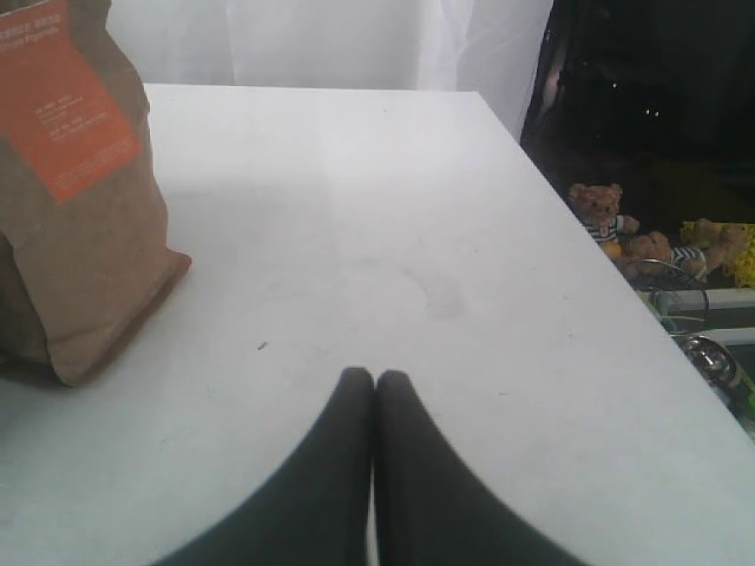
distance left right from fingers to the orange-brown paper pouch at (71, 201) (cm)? 14.7 cm left
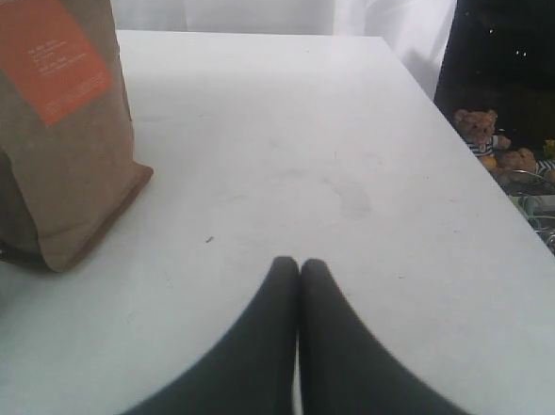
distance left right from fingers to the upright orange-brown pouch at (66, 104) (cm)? 14.3 cm left
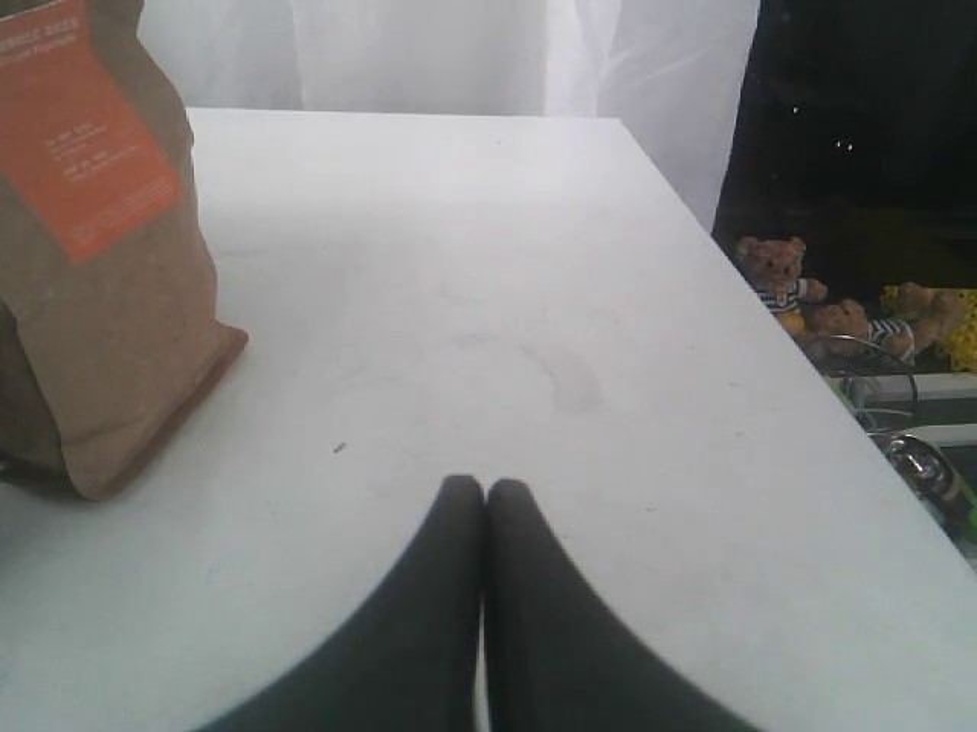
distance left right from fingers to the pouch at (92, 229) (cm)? 14.6 cm left
